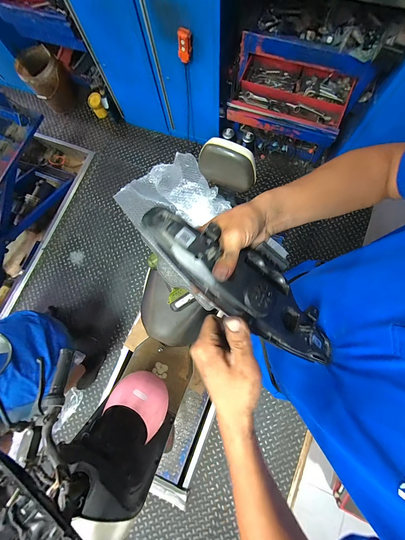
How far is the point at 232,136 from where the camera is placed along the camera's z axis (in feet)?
5.167

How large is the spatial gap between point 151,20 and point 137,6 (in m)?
0.068

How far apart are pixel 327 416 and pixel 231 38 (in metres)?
1.579

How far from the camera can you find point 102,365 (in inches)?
58.02

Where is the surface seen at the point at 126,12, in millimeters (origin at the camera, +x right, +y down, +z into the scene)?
(-356, -1202, 1014)

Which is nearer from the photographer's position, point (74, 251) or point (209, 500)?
point (209, 500)

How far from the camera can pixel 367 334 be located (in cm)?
27.2

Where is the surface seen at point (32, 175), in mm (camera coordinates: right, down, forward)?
(-1404, -782, 1798)

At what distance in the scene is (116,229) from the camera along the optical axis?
5.549 feet

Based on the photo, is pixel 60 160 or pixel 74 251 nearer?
pixel 74 251

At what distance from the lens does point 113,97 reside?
1.565m

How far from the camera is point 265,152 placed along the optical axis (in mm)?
1653

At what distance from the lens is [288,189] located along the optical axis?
30.4cm

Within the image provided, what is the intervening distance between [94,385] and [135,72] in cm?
200.0

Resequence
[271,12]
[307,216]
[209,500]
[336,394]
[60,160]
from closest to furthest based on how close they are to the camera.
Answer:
[336,394], [307,216], [271,12], [209,500], [60,160]

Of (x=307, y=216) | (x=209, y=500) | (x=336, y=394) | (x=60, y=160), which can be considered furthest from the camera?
(x=60, y=160)

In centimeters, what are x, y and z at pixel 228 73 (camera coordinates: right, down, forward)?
(15.3, -116.6, 129.1)

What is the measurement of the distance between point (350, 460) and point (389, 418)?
0.218ft

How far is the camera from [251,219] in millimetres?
274

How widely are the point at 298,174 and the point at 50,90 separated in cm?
196.2

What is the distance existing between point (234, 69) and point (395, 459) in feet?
5.701

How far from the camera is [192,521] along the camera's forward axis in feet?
4.225

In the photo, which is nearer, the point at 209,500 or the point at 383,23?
the point at 383,23
